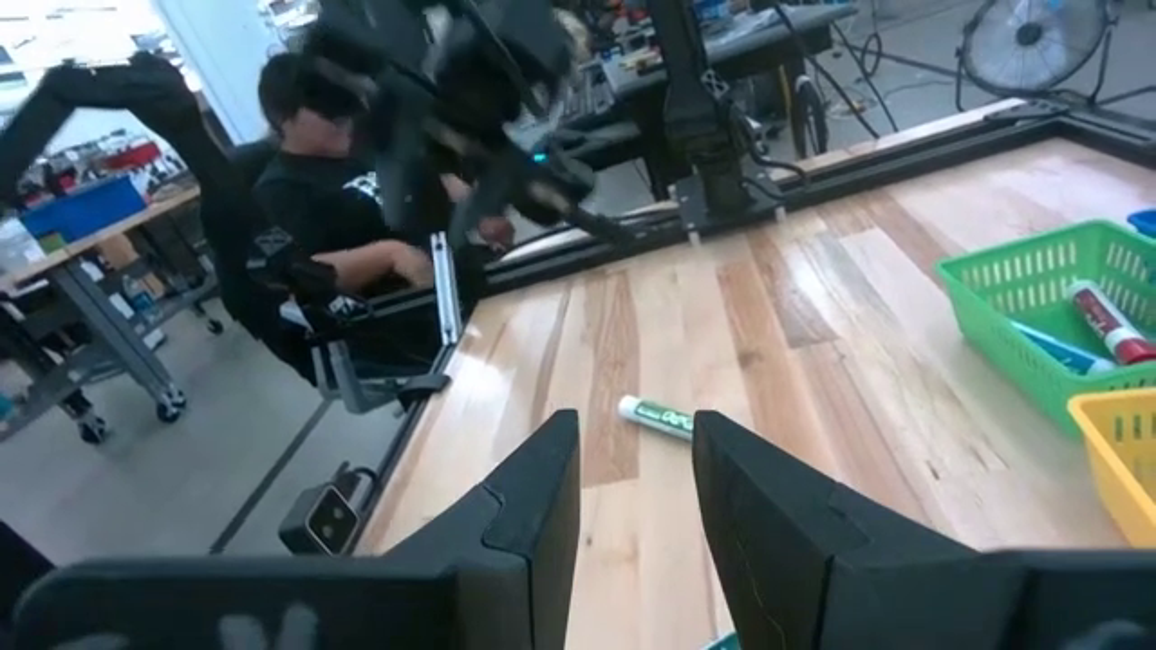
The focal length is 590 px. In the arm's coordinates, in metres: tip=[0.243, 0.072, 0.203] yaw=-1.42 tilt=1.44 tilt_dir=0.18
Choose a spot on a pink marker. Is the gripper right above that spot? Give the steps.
Pink marker: pixel (1122, 343)
Where the gripper would land: below the image
Gap right in the image ~ 0.268 m
Gap up in the image ~ 0.209 m
Image right, in the arm's axes = (cos(yaw), sin(yaw)) = (cos(-1.42), sin(-1.42)) = (0.150, -0.989)
Image up, in the arm's axes = (-sin(yaw), cos(yaw)) = (0.989, 0.150)
Move = gap right * image right + gap up * image up = 0.268 * (0.150, -0.989) + 0.209 * (0.989, 0.150) = (0.247, -0.234) m
Goal = tip + move = (0.243, 0.072) + (0.247, -0.234) = (0.490, -0.162) m
Distance to move = sqrt(0.247**2 + (-0.234)**2) = 0.340 m
Lined up (within 0.02 m)? 0.340 >= 0.02, so no
